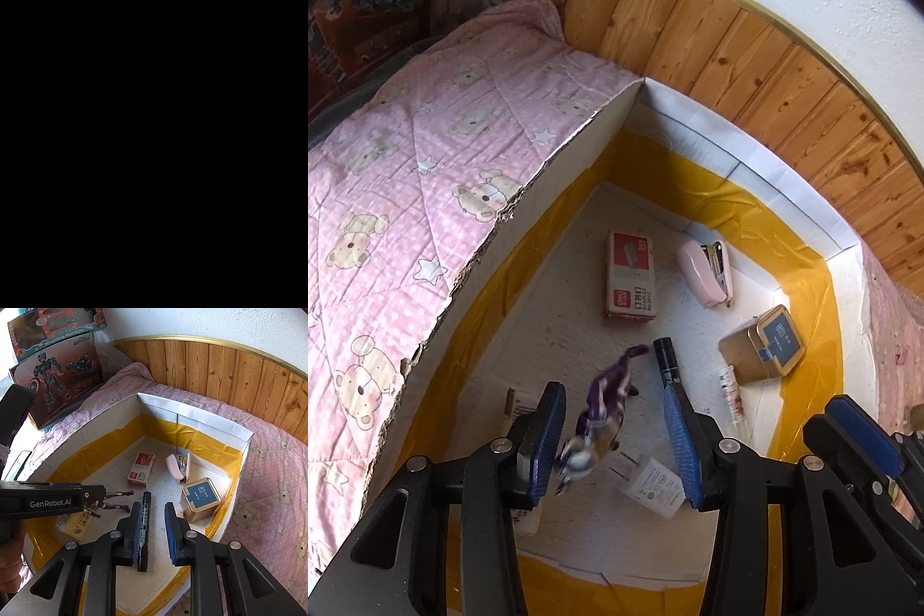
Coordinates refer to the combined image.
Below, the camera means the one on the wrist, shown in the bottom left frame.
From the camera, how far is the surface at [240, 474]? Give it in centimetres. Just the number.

13.3

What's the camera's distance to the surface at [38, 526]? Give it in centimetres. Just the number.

16.8

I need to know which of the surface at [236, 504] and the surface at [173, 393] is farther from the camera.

surface at [173, 393]

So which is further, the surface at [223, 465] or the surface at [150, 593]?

surface at [223, 465]

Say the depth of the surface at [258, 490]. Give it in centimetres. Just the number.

23.5

